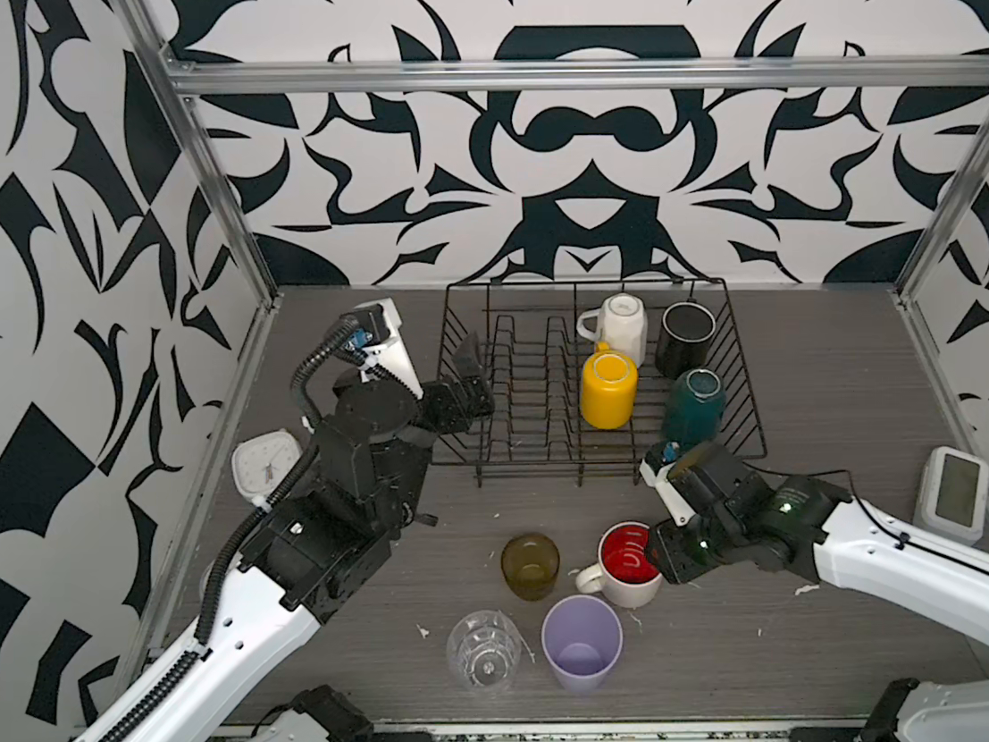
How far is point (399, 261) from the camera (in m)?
1.24
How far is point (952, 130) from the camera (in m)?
1.03
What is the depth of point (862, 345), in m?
1.20
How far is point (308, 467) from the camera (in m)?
0.52
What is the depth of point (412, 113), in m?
1.02
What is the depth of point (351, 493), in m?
0.50
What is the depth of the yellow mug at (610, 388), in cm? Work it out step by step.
Opposite edges: (610, 347), (610, 430)
Physical size ≈ 12.9 cm
Size in pixels = 430 - 347 = 83 px
Focal length ≈ 680 px
Depth = focal length · physical size / size in pixels = 680 · 12.9 / 83 = 105.7 cm
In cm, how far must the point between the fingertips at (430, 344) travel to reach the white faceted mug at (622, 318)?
39.3
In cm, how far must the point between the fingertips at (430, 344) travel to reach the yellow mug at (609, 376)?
33.5
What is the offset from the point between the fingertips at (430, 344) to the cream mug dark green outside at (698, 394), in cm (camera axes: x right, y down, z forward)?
32.1, 6.4, 22.7
